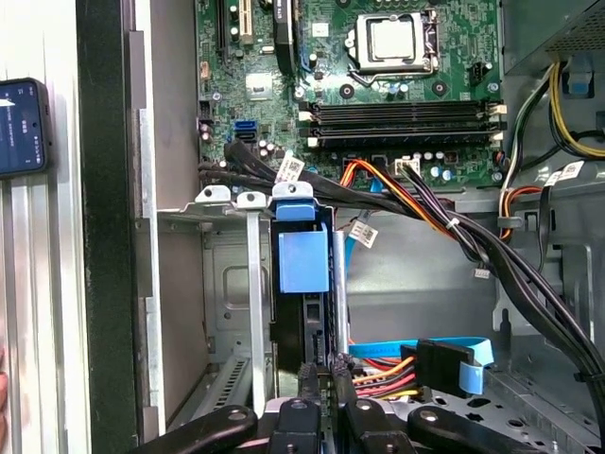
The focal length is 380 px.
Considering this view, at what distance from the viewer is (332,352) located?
0.170 metres

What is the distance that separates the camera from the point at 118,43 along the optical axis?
0.145m

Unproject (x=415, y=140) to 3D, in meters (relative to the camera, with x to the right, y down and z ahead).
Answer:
(0.086, -0.069, 0.282)

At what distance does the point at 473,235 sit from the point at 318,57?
0.601ft

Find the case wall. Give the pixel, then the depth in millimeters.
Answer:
[105, 237], 144 millimeters

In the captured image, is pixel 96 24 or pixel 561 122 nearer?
pixel 96 24

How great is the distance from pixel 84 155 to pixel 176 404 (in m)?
0.150

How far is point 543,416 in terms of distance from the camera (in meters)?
0.213

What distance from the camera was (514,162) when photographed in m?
0.294

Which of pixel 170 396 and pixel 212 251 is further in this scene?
pixel 212 251

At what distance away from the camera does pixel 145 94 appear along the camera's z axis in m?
0.151

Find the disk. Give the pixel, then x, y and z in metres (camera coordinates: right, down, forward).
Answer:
(302, 260), at (0.001, 0.012, 0.161)

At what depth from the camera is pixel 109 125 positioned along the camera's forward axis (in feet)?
0.474

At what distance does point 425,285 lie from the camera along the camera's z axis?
1.049 ft

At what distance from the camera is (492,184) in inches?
11.91

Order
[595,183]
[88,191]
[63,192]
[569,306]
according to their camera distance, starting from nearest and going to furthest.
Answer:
[88,191] < [595,183] < [569,306] < [63,192]

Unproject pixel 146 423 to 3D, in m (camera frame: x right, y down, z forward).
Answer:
(-0.063, 0.077, 0.150)

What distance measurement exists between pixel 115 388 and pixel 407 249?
24.4 cm

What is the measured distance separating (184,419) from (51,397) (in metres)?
0.189
